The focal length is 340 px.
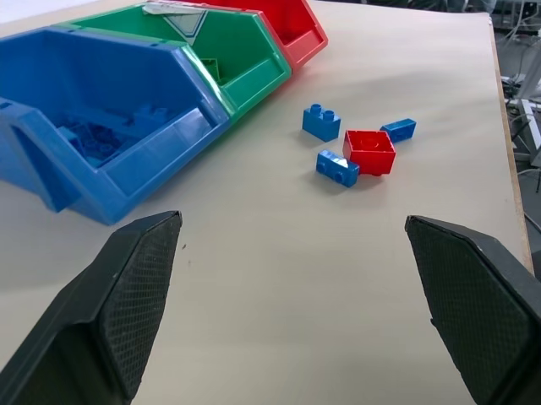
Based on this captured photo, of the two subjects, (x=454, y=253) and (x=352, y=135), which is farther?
(x=352, y=135)

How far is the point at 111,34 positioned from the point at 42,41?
0.06 m

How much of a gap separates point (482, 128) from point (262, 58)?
0.723ft

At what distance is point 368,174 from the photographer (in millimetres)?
251

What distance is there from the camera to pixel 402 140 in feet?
0.94

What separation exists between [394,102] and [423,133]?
0.216 feet

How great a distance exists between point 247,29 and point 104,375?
335 millimetres

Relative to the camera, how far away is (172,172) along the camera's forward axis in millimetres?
212

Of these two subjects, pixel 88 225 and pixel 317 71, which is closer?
pixel 88 225

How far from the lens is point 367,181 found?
0.800ft

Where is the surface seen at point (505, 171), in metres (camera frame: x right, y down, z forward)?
(0.182, -0.025, 0.252)

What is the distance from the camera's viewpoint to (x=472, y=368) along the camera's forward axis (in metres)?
0.07

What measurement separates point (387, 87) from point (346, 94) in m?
0.06

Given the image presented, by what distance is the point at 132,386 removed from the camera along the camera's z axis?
0.218 ft

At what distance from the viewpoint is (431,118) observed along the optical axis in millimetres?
319

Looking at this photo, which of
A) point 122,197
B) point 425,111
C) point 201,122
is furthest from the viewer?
point 425,111

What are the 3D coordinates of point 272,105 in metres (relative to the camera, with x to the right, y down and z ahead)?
(0.003, -0.101, 0.339)

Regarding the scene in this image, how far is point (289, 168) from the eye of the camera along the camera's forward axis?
0.26 m

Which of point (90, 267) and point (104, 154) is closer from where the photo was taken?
point (90, 267)

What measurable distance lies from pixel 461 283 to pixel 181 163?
7.16 inches

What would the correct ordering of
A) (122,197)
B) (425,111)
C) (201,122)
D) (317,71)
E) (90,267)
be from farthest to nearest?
(317,71)
(425,111)
(201,122)
(122,197)
(90,267)

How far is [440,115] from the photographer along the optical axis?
12.82 inches

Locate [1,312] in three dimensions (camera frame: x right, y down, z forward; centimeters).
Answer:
(-13.4, 5.4, 16.3)
